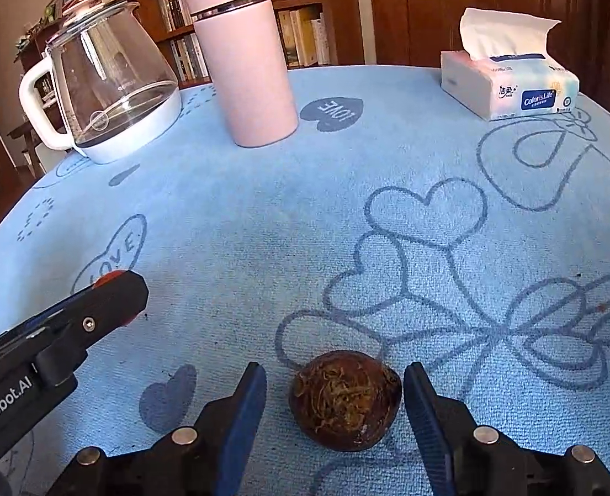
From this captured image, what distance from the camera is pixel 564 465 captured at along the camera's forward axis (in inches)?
1.98

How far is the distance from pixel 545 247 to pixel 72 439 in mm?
283

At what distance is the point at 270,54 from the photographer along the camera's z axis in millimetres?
237

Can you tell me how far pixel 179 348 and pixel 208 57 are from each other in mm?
220

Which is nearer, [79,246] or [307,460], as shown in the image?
[307,460]

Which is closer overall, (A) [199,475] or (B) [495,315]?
(A) [199,475]

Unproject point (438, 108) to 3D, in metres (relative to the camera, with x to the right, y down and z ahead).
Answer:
(0.121, -0.134, 0.281)

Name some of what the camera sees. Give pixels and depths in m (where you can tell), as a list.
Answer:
- tissue box (512, 83): 0.233 m
- brown water chestnut (345, 400)

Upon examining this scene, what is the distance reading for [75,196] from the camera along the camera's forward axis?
0.304 meters

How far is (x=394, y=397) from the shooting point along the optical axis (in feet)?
0.360

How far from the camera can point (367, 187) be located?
0.213 m

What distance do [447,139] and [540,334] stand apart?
6.71 inches

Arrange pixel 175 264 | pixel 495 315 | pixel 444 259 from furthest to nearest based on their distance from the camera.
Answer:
pixel 175 264 > pixel 444 259 > pixel 495 315

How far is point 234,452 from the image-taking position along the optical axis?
2.96 inches

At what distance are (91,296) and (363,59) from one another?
1.277 m

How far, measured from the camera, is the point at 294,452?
0.378ft

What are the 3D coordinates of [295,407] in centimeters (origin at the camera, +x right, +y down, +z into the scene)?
(-0.4, 5.8, 11.5)

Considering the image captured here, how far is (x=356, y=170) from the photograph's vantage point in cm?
22.9
